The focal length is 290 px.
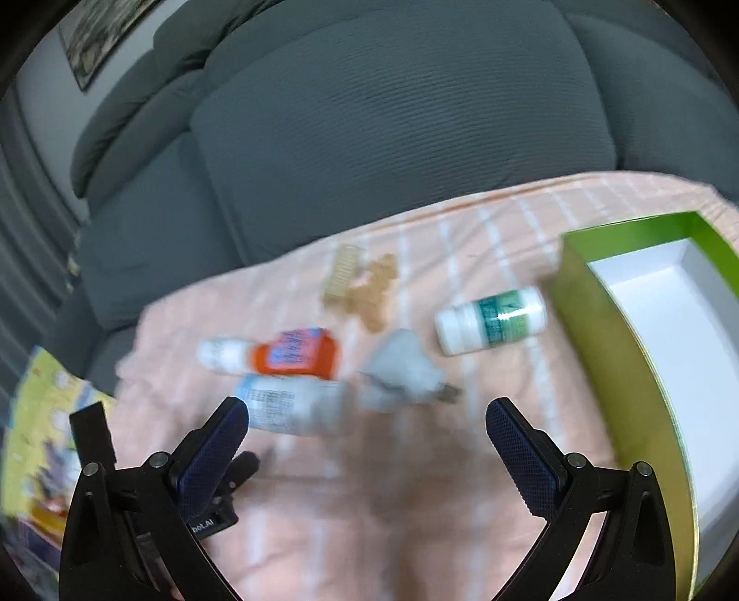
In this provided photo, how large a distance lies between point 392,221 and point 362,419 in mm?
295

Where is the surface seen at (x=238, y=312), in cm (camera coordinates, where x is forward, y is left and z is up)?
(44.8, 21.8, 0.6)

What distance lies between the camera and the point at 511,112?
28.0 cm

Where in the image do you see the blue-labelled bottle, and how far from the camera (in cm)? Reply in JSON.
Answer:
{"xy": [296, 407], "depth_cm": 21.8}

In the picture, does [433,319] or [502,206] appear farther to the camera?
[502,206]

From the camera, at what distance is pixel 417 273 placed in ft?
1.084

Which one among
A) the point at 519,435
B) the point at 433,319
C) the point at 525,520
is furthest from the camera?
the point at 433,319

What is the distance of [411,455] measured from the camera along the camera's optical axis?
19.7 cm

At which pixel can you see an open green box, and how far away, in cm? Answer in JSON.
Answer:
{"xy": [601, 324], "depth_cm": 13.7}

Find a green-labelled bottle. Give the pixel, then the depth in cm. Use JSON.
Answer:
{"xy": [492, 319], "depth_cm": 20.8}

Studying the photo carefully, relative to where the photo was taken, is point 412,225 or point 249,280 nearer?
point 412,225

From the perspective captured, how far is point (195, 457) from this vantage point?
2.58 inches

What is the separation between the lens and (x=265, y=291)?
1.479ft

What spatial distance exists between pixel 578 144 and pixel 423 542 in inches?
20.81

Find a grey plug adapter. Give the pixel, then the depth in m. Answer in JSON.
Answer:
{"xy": [402, 370], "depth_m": 0.214}

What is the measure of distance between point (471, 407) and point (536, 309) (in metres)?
0.093

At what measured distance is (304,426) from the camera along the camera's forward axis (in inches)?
8.64

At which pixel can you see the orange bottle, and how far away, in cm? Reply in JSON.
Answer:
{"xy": [296, 354], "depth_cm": 27.0}

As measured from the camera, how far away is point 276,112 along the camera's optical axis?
33.6 cm

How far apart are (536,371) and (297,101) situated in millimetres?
448

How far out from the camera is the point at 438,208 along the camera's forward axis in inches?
15.03

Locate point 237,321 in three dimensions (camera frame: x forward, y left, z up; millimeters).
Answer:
(431, 211, -9)
